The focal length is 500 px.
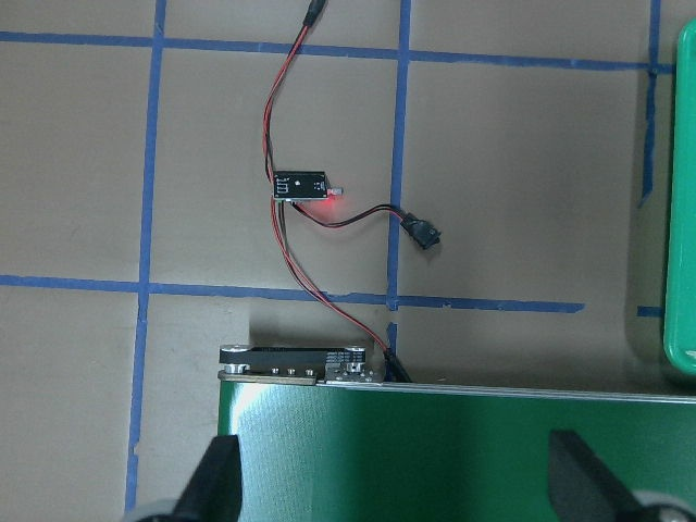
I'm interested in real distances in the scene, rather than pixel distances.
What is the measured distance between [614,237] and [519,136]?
136 millimetres

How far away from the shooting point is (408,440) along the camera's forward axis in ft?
1.344

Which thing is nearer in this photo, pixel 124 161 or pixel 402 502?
pixel 402 502

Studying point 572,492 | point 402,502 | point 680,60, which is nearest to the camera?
point 572,492

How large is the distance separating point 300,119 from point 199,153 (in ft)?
0.342

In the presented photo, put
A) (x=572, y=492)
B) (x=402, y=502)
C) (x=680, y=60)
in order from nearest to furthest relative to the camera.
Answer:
1. (x=572, y=492)
2. (x=402, y=502)
3. (x=680, y=60)

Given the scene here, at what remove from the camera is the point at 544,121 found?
493mm

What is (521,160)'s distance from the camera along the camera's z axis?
0.492 metres

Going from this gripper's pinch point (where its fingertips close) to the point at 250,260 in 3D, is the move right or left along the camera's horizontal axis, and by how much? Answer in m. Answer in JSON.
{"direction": "left", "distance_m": 0.110}

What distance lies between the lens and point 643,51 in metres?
0.495

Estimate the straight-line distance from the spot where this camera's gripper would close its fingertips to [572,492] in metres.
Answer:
0.054

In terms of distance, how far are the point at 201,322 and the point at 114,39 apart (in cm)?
29.1

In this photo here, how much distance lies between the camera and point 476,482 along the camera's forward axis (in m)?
0.409

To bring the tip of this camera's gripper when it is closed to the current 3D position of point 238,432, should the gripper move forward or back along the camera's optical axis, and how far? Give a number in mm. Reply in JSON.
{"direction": "forward", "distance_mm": 251}

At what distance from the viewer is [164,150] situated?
1.614 ft

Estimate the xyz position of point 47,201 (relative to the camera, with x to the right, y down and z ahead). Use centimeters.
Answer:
(-29.6, -6.0, 49.0)

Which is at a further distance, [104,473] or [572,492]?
[104,473]

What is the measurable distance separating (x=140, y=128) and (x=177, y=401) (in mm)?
268

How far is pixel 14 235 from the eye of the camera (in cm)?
49.0

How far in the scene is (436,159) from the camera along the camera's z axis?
492 millimetres

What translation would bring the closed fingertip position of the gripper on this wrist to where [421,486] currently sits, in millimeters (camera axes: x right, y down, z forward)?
(45, 124, 248)

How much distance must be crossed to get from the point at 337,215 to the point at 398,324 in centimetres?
12.1

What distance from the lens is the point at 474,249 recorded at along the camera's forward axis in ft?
1.608

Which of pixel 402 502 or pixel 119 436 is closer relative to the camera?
pixel 402 502

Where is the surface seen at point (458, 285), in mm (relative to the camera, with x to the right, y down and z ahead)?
(104, 22, 489)

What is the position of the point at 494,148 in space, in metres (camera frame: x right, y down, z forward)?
(0.140, -0.112, 0.493)

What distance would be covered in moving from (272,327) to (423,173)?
210 millimetres
